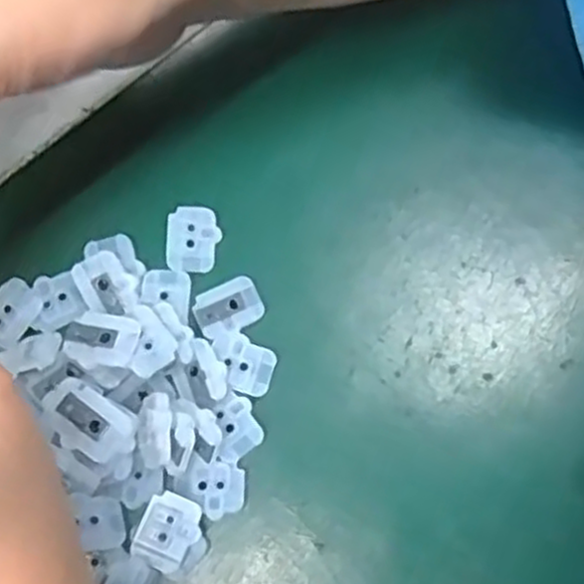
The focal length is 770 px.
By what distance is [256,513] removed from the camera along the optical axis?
23.6cm

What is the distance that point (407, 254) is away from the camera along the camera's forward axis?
0.256 m

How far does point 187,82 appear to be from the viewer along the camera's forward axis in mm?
271

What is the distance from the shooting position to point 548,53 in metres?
0.266

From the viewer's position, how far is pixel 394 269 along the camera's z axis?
0.835 ft

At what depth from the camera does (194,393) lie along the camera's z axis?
9.34 inches

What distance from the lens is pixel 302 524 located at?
0.236m

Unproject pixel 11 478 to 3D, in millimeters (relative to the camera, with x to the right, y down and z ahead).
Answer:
(-64, 42, 177)

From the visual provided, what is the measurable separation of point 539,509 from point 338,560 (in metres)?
0.065

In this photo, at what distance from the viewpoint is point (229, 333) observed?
247 millimetres

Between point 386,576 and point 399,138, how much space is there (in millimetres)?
144

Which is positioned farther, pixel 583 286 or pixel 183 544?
pixel 583 286

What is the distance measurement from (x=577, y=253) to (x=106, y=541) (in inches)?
6.94

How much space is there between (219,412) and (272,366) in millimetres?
22

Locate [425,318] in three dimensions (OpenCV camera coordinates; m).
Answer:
(0.044, 0.009, 0.252)

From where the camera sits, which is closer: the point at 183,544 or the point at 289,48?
the point at 183,544

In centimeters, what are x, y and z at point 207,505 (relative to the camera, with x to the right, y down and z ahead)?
(-2.5, 6.4, 23.1)

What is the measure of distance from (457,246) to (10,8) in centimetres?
15.3

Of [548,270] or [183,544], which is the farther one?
[548,270]

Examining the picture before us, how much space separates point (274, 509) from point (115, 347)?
0.069 metres

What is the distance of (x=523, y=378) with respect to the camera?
0.247 meters
